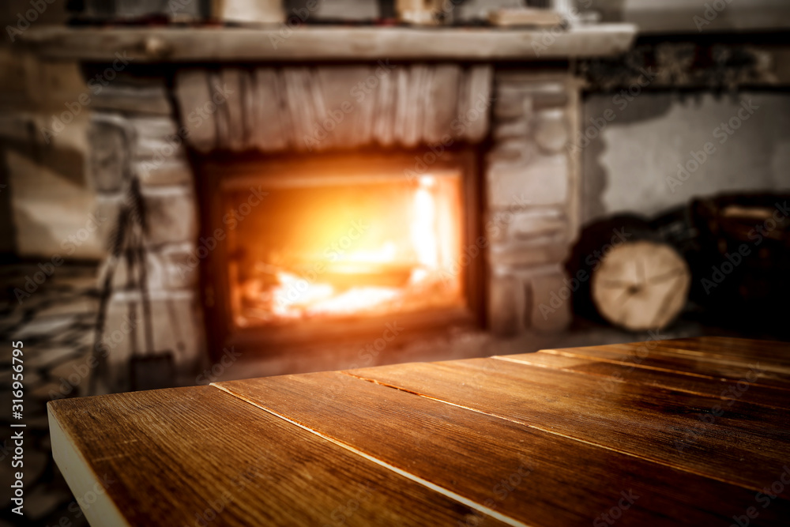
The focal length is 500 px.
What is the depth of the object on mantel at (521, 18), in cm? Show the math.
Edges: (488, 17), (562, 17)
True size ≈ 34.7 cm
Size in the image = 562 - 488 = 74 px
Distance = focal length * true size / size in the image = 500 * 34.7 / 74 = 234.5 cm
